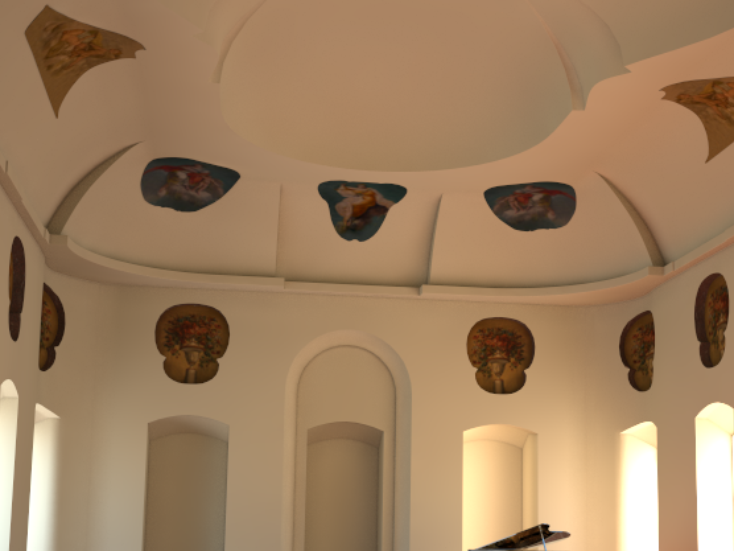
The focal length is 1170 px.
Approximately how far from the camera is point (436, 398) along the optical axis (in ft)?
65.2

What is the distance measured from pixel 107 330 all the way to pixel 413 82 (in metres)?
6.50

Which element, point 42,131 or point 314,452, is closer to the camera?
point 42,131

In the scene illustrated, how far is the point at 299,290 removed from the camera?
19.8 meters

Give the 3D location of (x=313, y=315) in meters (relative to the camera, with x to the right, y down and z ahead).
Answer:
(-0.90, 0.68, 19.94)

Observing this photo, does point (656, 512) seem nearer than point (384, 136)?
No

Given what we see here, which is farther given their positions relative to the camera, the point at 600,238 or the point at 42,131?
the point at 600,238

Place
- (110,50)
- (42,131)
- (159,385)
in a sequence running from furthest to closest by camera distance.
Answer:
(159,385), (42,131), (110,50)

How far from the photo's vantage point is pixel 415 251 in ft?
65.8

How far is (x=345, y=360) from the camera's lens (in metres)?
20.2

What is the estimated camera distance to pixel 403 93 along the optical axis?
17.7 m

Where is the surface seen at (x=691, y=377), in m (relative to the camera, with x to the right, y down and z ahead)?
(4.84, 1.51, 17.22)

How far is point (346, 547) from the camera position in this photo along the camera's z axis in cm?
2017

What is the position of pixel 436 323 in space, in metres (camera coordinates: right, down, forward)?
(1.20, 0.82, 20.17)

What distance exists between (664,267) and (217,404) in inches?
299

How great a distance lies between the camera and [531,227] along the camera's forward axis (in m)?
19.6

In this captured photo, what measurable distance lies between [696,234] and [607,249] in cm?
221

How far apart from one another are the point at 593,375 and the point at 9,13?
11982 mm

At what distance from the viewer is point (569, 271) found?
1973 cm

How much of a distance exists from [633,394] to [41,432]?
9696 millimetres

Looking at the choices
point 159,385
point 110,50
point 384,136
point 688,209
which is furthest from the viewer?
point 159,385

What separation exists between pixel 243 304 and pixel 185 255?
50.4 inches

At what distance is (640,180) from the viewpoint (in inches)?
688
